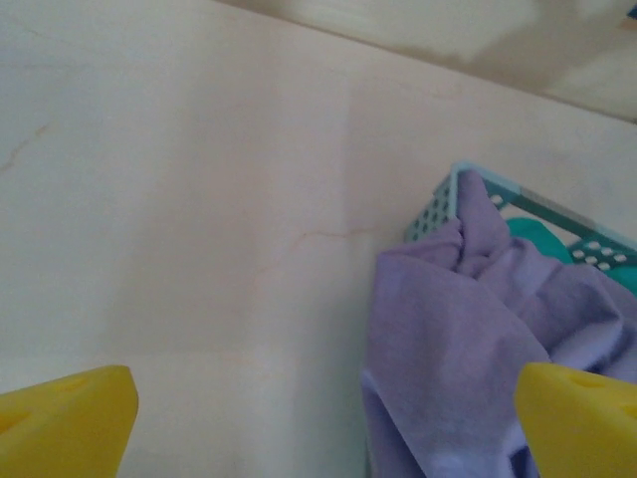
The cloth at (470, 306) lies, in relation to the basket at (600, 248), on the left side of it in the image.
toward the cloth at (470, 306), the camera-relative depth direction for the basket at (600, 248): closer
